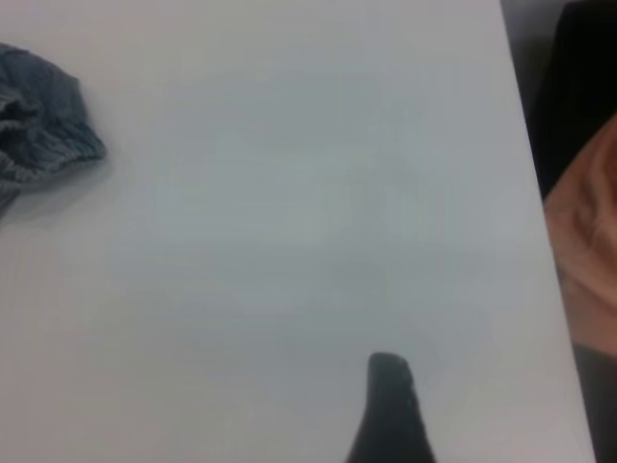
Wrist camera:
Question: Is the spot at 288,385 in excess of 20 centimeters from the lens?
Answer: yes

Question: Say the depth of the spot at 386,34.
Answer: 60.8 centimeters

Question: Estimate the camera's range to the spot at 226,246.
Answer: 47.6 centimeters

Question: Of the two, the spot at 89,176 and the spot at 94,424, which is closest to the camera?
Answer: the spot at 94,424

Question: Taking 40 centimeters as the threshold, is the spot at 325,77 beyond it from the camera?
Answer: yes

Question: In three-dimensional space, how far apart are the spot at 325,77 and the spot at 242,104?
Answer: 8.7 centimeters

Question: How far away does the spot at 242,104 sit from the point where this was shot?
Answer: 55.7 centimeters

